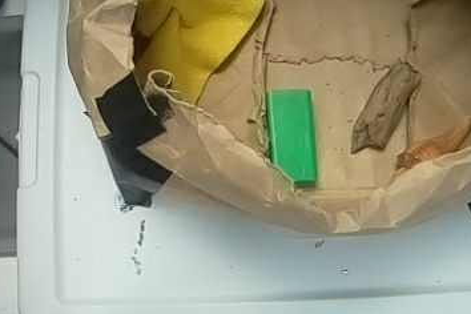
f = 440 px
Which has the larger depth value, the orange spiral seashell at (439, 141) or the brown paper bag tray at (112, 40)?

the orange spiral seashell

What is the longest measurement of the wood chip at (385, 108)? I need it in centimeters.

6.3 centimeters

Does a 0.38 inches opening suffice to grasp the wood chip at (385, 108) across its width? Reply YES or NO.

NO

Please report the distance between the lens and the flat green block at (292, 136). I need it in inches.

10.9 inches

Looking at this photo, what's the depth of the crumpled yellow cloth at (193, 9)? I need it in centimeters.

27.9 centimeters

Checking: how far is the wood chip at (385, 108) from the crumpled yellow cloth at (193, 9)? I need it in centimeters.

13.8 centimeters

